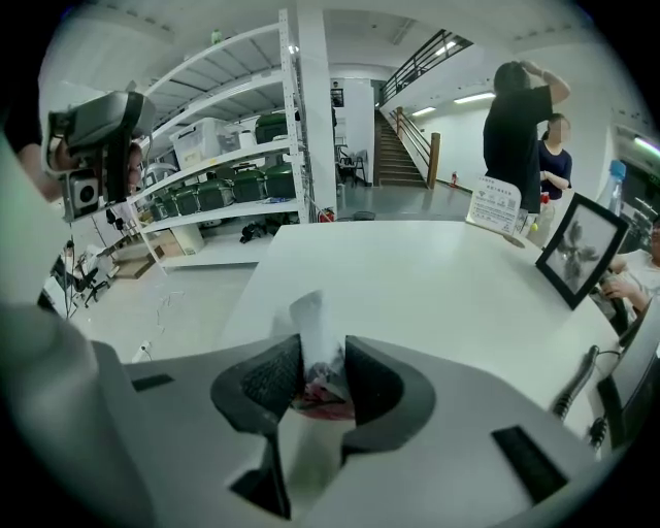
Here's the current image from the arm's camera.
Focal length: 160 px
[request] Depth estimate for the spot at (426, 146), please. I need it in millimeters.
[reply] 2887 millimeters
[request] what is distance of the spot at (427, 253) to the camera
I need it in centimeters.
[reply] 20.7 centimeters
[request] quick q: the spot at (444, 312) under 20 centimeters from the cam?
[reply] Yes
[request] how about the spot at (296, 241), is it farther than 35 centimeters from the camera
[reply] No
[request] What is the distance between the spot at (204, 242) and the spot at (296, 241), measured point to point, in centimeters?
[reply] 207.1 centimeters
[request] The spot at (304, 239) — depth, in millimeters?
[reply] 259 millimeters
